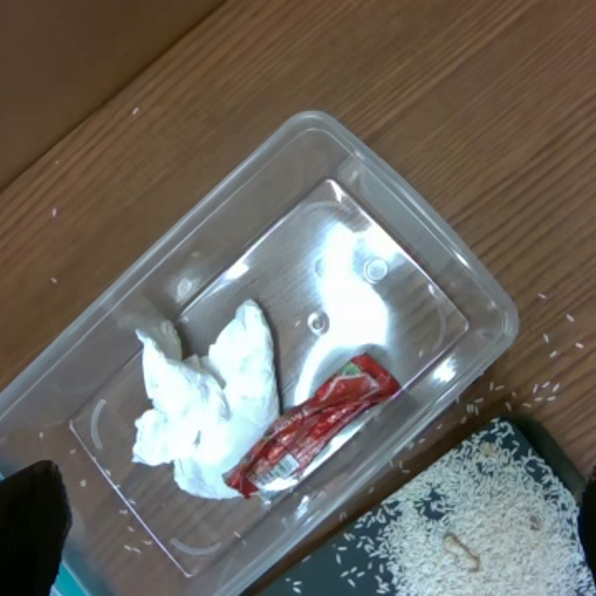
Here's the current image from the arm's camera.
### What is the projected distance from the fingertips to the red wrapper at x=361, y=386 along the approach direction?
About 25.3 cm along the axis.

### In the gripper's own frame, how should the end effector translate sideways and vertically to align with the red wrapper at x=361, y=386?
It's 2.7 cm to the right and 14.9 cm down in the gripper's frame.

